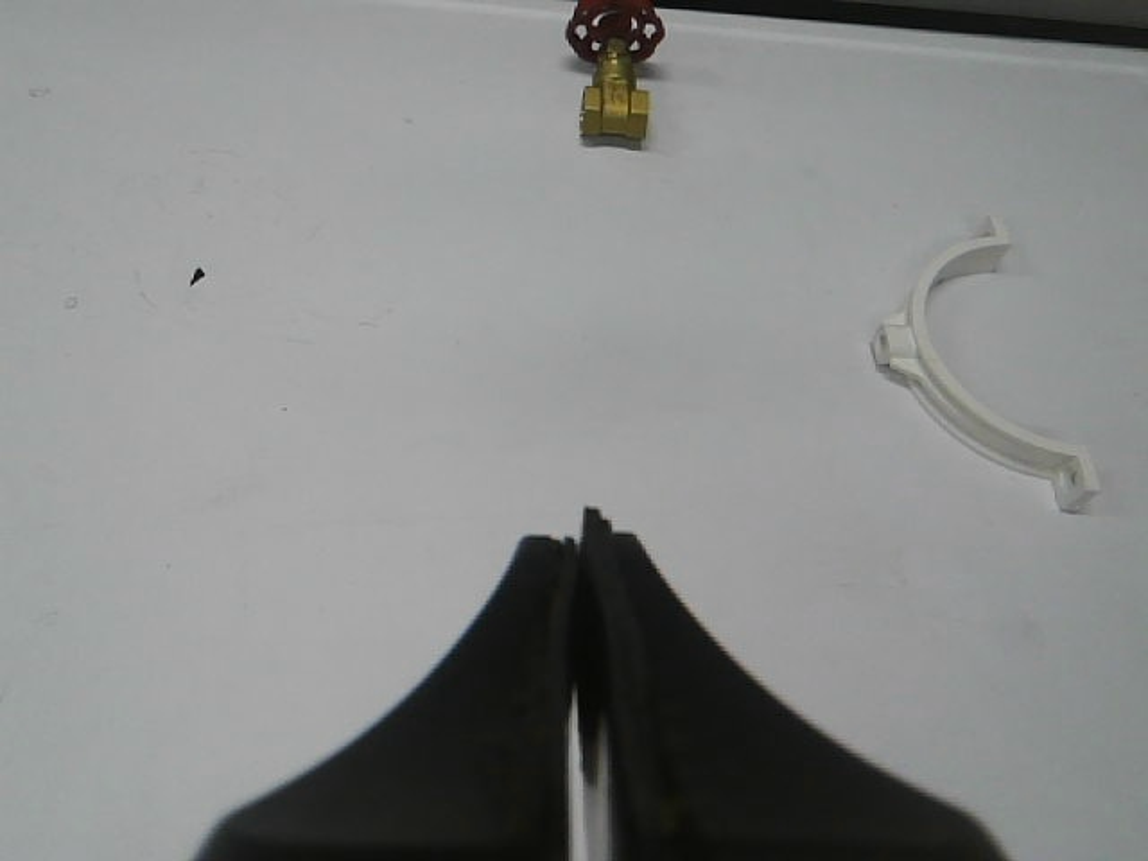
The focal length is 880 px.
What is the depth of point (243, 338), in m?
0.374
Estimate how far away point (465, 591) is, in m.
0.323
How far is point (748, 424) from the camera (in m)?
0.375
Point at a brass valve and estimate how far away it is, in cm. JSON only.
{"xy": [616, 108], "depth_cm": 44.9}
